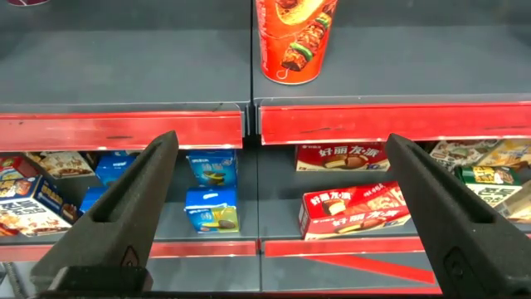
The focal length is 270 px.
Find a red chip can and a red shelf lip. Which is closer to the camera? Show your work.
Red chip can: at (294, 20), depth ≈ 24.1 cm
Red shelf lip: at (207, 129), depth ≈ 28.3 cm
Comparison: 24.1 < 28.3
Closer: red chip can
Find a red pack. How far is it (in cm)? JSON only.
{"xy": [353, 210], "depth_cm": 52.2}
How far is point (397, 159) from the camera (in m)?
0.116
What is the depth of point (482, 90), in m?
0.292
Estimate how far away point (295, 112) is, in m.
0.285
